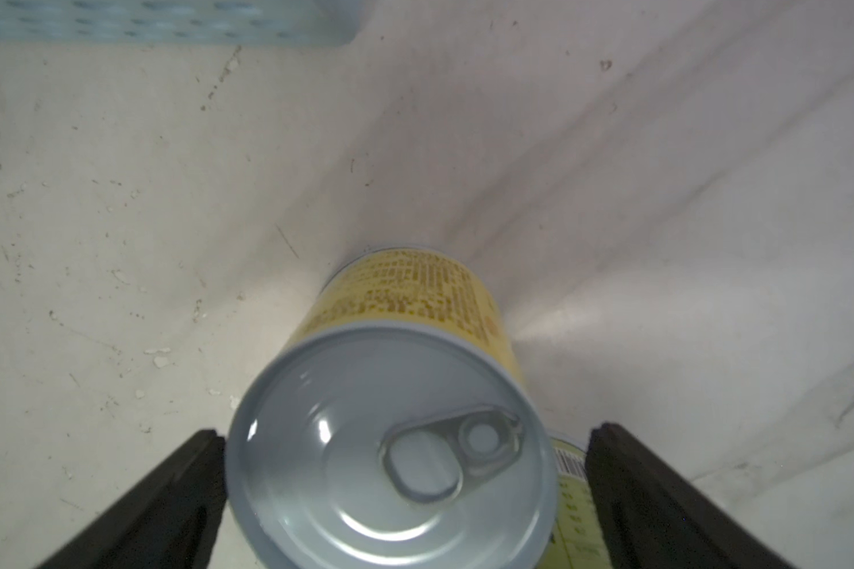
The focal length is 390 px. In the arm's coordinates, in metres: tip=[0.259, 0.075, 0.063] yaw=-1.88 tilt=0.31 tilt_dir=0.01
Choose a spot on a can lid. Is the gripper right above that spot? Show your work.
Can lid: at (393, 466)
Where the gripper would land: (406, 448)
Error right in the picture ~ -0.002 m
Error up in the picture ~ 0.000 m
Picture right, in the arm's axes = (cos(yaw), sin(yaw)) = (cos(-1.88), sin(-1.88)) = (-0.304, -0.953)
Picture up, in the arm's axes = (-sin(yaw), cos(yaw)) = (0.953, -0.304)
Move = error right * picture right + error up * picture up = -0.002 * (-0.304, -0.953) + 0.000 * (0.953, -0.304) = (0.001, 0.002) m
New position = tip + move = (0.259, 0.075) + (0.001, 0.002) = (0.260, 0.077) m
Length of the move = sqrt(0.001**2 + 0.002**2) = 0.002 m
Lined up (within 0.02 m)? 0.002 < 0.02, so yes
